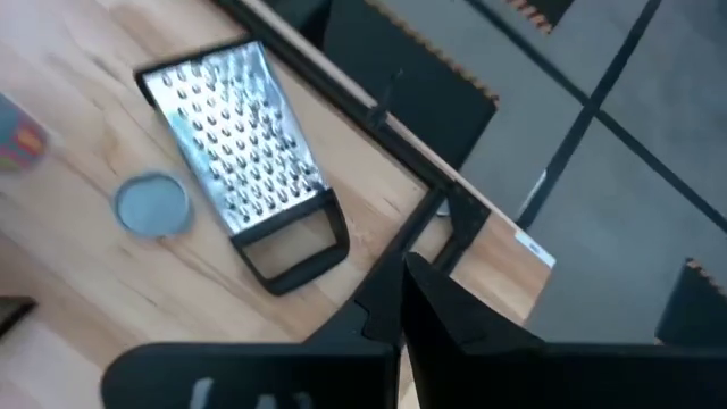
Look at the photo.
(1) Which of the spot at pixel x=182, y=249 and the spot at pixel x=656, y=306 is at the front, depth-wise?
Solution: spot at pixel x=182, y=249
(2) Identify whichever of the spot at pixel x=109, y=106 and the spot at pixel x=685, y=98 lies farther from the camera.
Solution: spot at pixel x=685, y=98
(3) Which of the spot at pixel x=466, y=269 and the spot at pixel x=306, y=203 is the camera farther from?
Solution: spot at pixel x=466, y=269
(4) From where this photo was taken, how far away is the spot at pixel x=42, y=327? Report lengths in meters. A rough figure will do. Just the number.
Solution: 0.33
